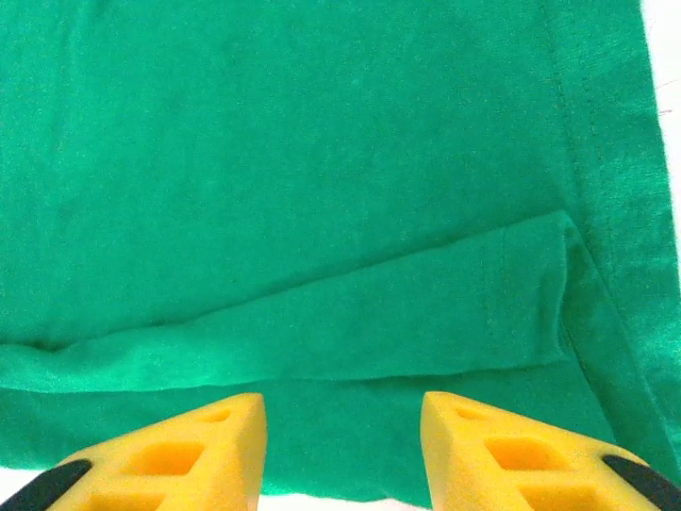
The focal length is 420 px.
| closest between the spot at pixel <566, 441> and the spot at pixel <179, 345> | spot at pixel <566, 441> |
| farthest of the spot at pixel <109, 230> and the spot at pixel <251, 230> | spot at pixel <109, 230> |
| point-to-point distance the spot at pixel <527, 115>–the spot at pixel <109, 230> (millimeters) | 184 |
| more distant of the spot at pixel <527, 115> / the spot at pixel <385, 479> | spot at pixel <385, 479> |
